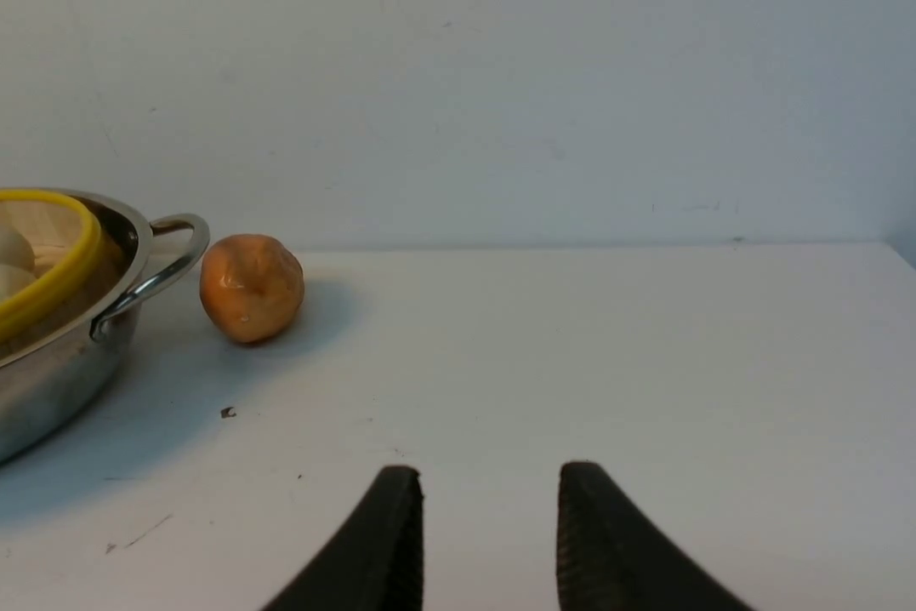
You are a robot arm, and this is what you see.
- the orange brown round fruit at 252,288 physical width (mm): 63
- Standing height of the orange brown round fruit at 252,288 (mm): 60
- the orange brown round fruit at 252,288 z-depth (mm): 458
